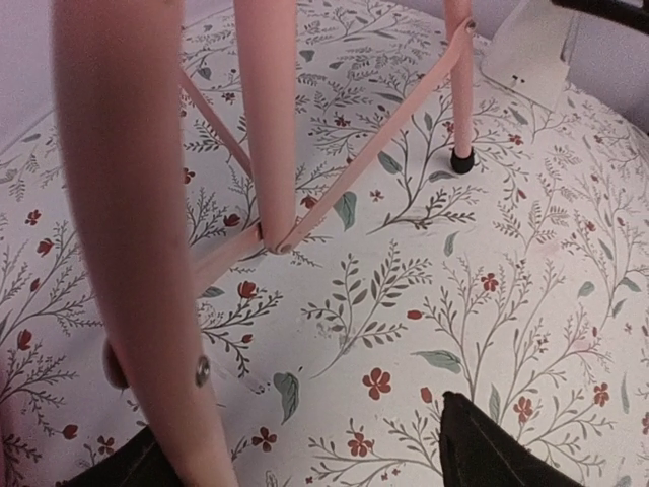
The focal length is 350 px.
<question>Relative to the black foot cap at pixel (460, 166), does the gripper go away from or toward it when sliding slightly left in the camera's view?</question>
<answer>away from</answer>
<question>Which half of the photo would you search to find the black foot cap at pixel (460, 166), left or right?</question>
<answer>right</answer>
